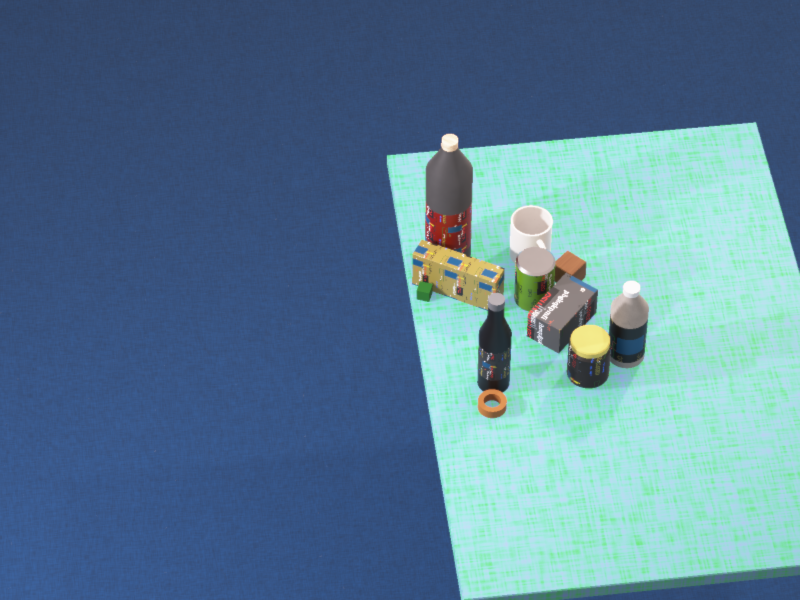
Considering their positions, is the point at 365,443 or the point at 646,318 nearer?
the point at 646,318

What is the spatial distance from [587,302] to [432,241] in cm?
32.2

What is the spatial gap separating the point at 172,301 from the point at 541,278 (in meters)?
1.371

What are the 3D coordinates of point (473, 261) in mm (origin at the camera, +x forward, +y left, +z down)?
(5469, -137, -72)

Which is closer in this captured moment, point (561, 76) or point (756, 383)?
point (756, 383)

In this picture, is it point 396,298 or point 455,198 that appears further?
point 396,298

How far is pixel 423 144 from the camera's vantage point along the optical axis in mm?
6884

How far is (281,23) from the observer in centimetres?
715.8

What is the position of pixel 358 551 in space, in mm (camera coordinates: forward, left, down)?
(6097, 87, 524)

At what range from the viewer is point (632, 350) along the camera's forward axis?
5.373 meters

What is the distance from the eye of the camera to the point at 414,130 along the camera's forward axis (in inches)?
272.22

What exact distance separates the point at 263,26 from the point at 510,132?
2.288ft

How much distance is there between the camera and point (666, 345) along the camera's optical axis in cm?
544.6

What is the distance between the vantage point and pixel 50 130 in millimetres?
6914

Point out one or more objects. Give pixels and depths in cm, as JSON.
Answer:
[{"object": "jar", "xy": [589, 356], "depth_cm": 530.6}, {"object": "block", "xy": [570, 266], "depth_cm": 551.5}]

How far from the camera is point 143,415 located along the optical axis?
6339mm

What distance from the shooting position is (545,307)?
5420mm

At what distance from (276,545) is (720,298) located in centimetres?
116.3
